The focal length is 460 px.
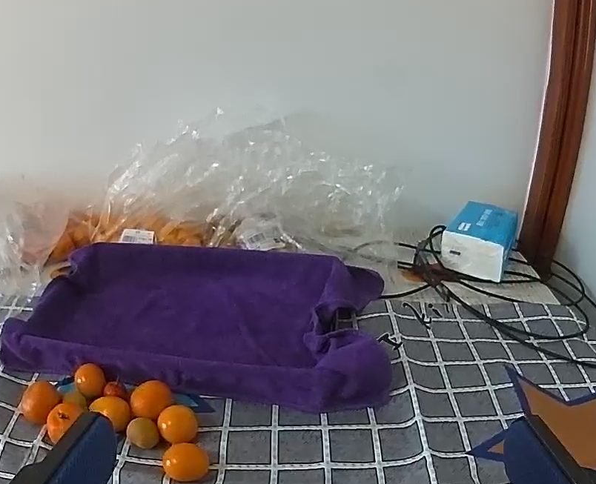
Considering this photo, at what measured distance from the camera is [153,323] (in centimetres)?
48.4

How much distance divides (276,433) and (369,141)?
1.523 ft

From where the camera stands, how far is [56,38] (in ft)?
1.903

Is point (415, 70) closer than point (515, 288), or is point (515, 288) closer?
point (515, 288)

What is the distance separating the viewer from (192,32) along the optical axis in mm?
596

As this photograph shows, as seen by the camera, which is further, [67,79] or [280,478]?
[67,79]

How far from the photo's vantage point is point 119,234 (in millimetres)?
622

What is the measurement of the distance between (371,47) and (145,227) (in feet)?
1.355

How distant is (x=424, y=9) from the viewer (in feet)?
1.933

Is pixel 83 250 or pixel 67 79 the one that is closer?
pixel 83 250

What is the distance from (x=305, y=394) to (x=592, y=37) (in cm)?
64.6

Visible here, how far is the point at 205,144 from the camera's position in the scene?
62.1 centimetres

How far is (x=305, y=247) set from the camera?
593 millimetres

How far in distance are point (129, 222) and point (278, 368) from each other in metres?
0.365

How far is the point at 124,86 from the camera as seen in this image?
62.4 cm

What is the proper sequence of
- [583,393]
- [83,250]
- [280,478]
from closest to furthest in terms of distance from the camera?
[280,478] → [583,393] → [83,250]

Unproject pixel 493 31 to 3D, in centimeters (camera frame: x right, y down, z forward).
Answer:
(29.3, -32.9, 60.1)

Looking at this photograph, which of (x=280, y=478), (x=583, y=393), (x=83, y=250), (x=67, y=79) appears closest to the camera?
(x=280, y=478)

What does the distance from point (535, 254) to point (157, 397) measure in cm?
64.3

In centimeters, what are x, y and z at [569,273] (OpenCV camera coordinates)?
(43.2, 4.2, 63.5)

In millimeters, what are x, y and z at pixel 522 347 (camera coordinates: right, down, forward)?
(253, 115, 459)

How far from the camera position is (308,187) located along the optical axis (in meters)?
0.628

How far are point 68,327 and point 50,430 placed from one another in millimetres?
170
